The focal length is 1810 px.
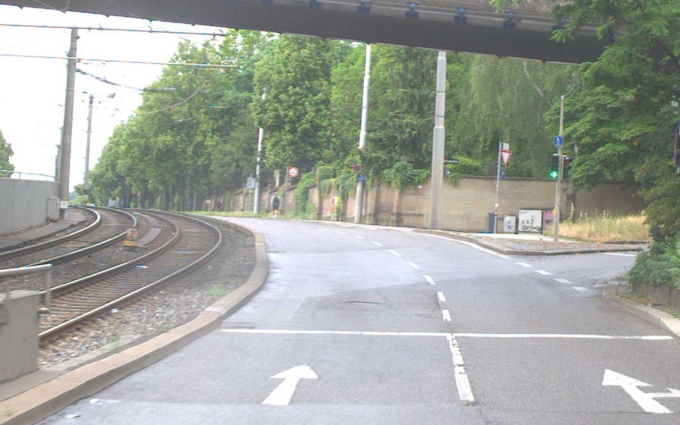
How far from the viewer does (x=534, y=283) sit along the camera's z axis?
39452 mm

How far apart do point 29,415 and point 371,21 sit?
26328mm

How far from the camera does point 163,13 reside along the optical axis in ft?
133

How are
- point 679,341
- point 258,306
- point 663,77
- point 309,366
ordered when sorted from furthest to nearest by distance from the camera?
point 663,77 > point 258,306 > point 679,341 > point 309,366

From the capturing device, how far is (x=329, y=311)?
29201mm

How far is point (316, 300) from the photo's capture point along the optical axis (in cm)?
3192

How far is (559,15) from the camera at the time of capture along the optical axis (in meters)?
36.7

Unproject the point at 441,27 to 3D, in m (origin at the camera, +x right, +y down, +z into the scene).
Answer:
(2.14, -3.87, 38.07)

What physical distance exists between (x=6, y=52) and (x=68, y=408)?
3460 centimetres

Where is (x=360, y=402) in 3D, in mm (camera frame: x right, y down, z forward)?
(180, 1635, 15632)

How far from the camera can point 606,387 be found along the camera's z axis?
17303mm

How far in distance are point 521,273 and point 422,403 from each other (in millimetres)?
28033

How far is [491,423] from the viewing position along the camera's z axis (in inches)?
553

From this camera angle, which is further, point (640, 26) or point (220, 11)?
point (220, 11)

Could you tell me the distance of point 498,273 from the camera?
142 feet

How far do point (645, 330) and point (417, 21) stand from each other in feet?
43.5

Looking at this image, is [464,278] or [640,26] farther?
[464,278]

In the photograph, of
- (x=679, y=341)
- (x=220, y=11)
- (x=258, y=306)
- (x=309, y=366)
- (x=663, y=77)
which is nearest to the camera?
(x=309, y=366)

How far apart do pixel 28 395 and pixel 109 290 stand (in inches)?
831

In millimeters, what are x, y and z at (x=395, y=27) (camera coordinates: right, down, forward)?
(1189, -3930, 38723)

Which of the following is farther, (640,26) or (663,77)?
(640,26)

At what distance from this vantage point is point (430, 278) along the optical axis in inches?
1591

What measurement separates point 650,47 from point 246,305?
8.89 meters
